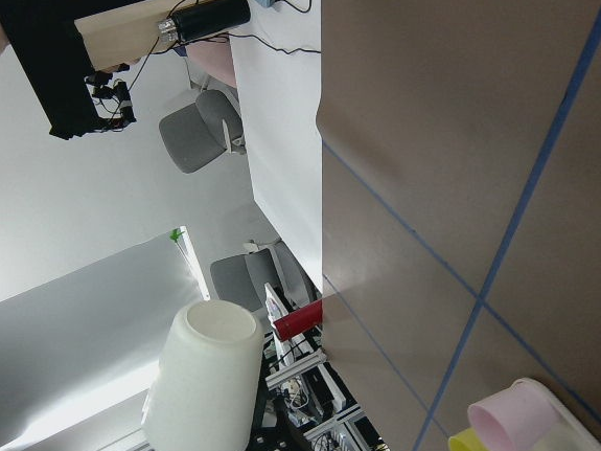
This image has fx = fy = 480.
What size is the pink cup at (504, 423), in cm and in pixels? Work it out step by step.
Real span ≈ 9.9 cm
Edges: (483, 442), (541, 391)
Apparent span = √((541 - 483)² + (442 - 391)²) = 77 px
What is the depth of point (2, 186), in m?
2.663
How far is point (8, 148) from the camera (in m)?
2.556
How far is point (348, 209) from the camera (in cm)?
89.4
